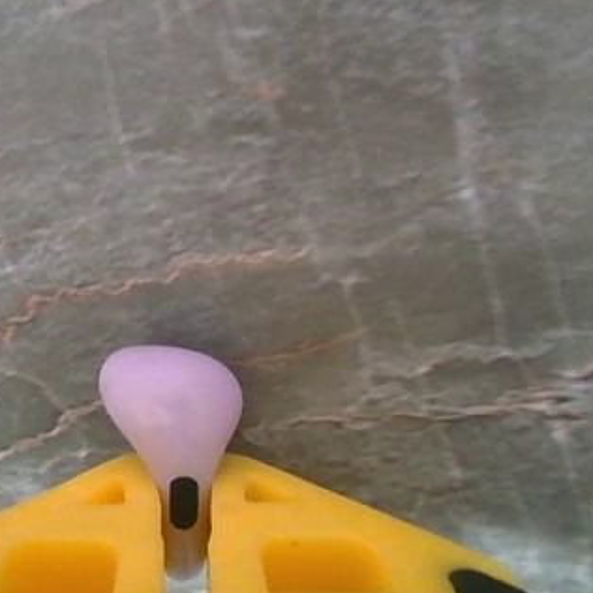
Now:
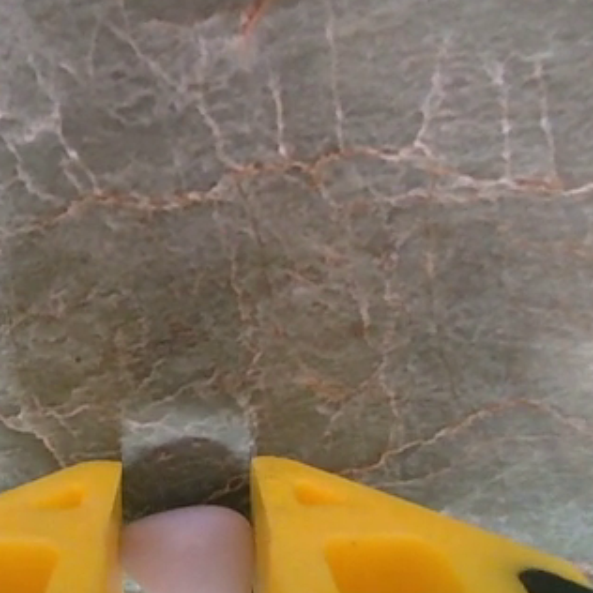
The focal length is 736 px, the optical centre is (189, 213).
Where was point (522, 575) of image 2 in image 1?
on the gripper
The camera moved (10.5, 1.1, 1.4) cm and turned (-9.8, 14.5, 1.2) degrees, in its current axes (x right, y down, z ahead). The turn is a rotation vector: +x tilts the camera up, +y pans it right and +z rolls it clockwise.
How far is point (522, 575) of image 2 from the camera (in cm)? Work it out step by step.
Same point in image 1: it moves with the camera, so can't triangulate
Depth by eye ≈ 6.2 cm
